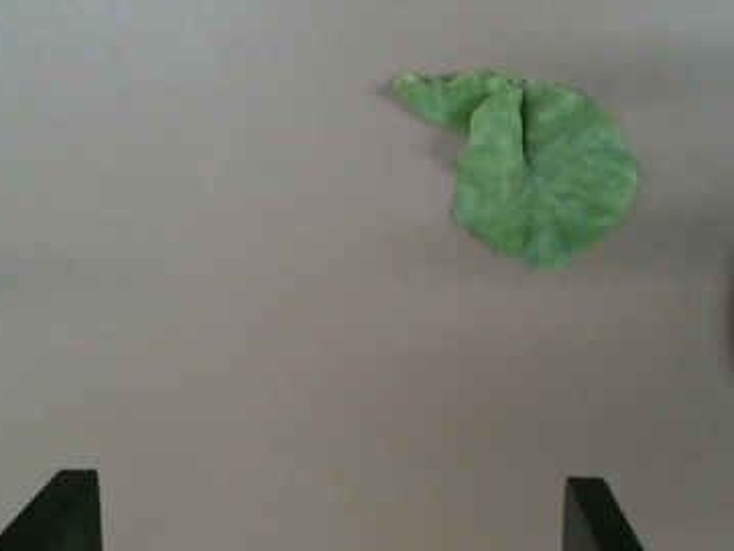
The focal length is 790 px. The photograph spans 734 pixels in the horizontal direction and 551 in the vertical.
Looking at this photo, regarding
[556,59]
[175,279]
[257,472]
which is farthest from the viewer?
[257,472]

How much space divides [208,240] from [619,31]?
26.6 cm

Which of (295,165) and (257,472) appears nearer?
(295,165)

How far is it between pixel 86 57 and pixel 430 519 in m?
0.357

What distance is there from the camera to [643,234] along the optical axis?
465 millimetres

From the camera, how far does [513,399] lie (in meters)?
0.500

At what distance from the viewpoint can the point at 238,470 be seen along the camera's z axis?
52.0cm

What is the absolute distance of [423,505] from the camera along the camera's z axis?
1.723 feet

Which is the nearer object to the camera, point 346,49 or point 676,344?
point 346,49

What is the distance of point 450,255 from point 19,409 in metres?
0.290

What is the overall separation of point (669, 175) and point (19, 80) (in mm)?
379

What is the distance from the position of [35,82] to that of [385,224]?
21.6 cm

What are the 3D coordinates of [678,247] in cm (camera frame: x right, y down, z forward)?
(18.6, -1.7, 46.7)

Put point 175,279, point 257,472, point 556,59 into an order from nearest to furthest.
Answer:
1. point 556,59
2. point 175,279
3. point 257,472

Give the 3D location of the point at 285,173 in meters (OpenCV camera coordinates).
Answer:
(-0.047, -0.060, 0.458)

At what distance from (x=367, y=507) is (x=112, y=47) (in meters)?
0.326

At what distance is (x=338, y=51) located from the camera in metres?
0.436

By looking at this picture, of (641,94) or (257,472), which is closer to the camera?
(641,94)

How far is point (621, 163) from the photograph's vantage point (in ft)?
1.454

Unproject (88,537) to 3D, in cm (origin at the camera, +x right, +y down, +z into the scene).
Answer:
(-5.2, 4.9, 15.1)

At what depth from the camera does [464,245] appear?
0.470 metres

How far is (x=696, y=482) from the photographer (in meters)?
0.516

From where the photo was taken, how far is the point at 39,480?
525mm
